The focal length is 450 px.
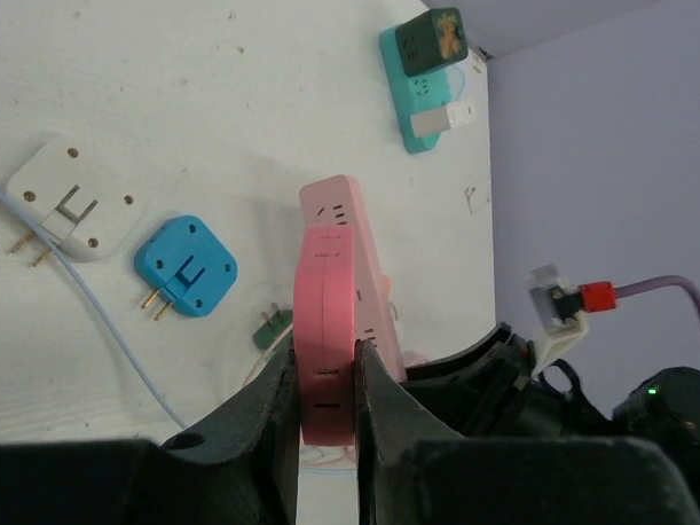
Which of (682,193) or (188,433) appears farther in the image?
(682,193)

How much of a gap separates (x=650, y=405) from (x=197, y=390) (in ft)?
0.982

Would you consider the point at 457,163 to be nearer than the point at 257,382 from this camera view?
No

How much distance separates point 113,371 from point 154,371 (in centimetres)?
2.7

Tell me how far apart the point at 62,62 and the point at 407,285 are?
1.328 ft

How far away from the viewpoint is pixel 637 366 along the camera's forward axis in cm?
68.0

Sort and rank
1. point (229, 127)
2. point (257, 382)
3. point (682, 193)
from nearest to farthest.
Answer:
point (257, 382), point (229, 127), point (682, 193)

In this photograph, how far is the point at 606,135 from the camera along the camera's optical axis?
28.75 inches

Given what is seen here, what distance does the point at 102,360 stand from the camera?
0.924ft

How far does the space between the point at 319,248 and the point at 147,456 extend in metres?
0.096

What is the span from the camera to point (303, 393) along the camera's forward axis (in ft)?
0.406

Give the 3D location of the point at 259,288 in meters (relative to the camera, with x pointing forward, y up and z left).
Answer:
(0.381, -0.022, 0.077)

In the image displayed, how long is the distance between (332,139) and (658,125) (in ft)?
1.811

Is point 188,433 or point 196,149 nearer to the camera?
point 188,433

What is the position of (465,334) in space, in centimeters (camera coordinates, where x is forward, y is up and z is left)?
(67.4, -10.9, -17.6)

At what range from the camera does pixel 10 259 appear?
248 mm

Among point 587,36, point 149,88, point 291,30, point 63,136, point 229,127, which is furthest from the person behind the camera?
point 587,36

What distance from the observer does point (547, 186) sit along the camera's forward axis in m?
0.785

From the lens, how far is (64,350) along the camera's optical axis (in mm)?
266

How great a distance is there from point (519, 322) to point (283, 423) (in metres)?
0.773

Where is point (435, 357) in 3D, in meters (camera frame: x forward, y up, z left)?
(0.603, -0.128, -0.117)

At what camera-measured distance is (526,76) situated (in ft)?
2.693

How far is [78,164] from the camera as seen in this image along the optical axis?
26.4 centimetres
